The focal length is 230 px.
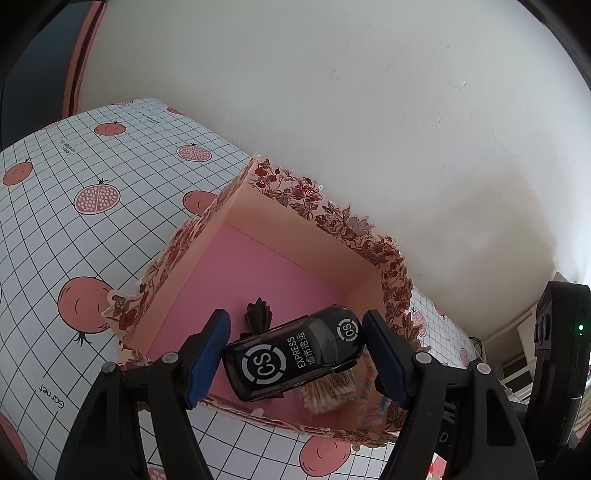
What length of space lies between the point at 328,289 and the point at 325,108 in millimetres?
381

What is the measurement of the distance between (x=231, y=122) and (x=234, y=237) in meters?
0.374

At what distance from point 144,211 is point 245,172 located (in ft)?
0.485

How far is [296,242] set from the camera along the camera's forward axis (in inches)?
12.17

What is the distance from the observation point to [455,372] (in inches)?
2.46

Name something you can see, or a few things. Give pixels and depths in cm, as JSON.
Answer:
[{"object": "toy car", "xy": [295, 356], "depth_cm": 8.9}]

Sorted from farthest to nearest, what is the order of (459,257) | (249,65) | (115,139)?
(459,257) → (249,65) → (115,139)

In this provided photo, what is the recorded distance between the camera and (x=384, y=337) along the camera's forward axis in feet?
0.288

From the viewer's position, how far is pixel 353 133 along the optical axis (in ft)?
1.420

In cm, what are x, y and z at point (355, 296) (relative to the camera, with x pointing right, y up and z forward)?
(9.3, -6.5, 33.0)

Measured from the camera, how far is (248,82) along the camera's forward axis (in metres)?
0.422

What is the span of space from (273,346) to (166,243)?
0.213 meters

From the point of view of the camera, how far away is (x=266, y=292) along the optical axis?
10.81 inches

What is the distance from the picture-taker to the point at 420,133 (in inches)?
15.04

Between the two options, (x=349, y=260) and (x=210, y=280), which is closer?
(x=210, y=280)

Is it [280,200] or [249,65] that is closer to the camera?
[280,200]

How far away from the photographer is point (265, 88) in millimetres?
423

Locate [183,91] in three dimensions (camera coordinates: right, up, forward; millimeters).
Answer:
(-314, 461, 466)
